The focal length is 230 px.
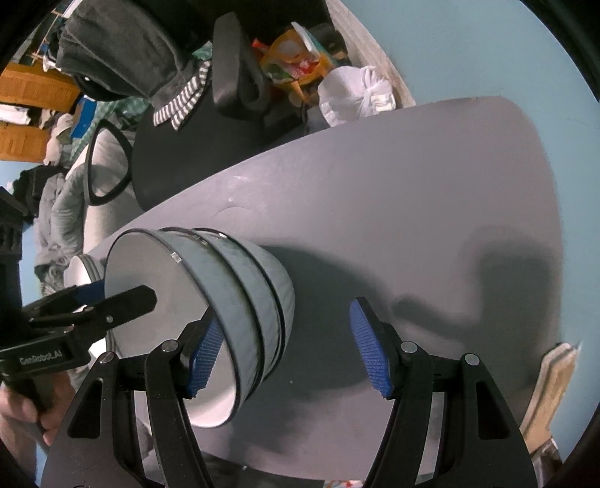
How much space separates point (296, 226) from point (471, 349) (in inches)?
6.80

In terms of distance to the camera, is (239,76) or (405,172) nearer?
(405,172)

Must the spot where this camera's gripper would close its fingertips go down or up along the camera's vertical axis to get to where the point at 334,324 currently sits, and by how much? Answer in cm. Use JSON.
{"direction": "down", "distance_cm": 2.4}

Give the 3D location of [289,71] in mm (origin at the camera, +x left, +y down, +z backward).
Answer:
(4, -502, -541)

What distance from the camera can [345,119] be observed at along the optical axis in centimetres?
48.8

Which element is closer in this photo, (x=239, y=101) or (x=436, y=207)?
(x=436, y=207)

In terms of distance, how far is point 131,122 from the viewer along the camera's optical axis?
3.355 ft

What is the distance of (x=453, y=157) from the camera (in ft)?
0.417

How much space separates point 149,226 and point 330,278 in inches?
8.16

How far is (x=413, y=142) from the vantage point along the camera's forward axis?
5.41 inches

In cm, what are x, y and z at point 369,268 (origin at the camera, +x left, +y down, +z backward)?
(-5.4, 1.8, -15.3)

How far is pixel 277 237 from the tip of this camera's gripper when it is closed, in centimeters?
6.3

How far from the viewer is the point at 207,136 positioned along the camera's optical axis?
0.452m

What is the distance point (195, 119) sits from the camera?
0.463 metres

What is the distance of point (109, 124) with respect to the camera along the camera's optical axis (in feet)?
1.547

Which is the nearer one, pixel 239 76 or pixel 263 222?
pixel 263 222

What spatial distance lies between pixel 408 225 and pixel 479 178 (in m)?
0.068

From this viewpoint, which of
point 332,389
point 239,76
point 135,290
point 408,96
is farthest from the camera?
point 408,96

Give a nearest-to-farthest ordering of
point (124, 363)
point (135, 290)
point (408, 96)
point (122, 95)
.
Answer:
1. point (124, 363)
2. point (135, 290)
3. point (408, 96)
4. point (122, 95)

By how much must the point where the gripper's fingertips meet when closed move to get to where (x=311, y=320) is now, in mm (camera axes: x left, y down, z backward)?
(-14, 22, -40)

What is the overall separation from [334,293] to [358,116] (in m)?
0.461

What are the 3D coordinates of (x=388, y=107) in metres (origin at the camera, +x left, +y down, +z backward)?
(-0.207, -0.286, -0.398)

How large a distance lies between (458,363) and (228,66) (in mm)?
378

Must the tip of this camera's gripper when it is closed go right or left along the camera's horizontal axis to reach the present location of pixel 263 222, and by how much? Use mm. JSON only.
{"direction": "left", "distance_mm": 23}

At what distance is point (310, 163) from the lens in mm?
164

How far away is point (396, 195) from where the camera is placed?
145mm

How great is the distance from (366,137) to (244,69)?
0.758ft
